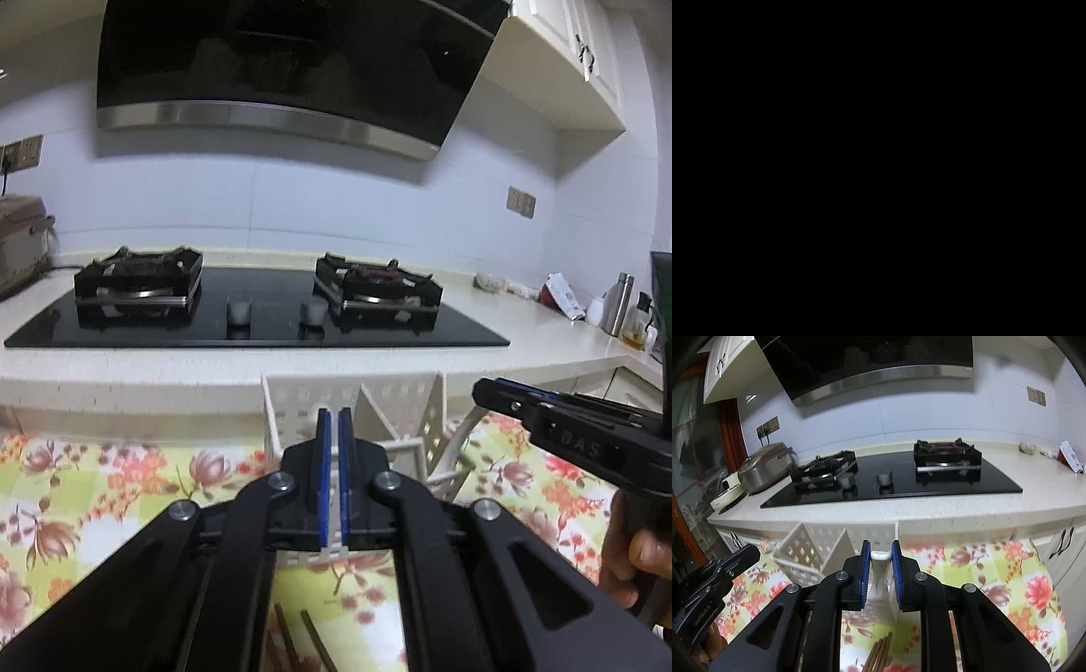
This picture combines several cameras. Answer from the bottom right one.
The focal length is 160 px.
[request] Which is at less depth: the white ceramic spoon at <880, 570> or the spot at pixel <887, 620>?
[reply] The white ceramic spoon at <880, 570> is closer to the camera.
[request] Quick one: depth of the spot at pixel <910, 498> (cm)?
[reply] Estimated at 33.0 centimetres.
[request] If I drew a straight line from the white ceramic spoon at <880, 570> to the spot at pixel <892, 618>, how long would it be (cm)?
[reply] approx 10.7 centimetres
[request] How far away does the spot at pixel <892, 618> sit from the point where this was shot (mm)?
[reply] Close to 174 millimetres.
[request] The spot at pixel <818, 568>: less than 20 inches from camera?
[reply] yes
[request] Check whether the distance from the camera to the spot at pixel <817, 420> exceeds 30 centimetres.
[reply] yes
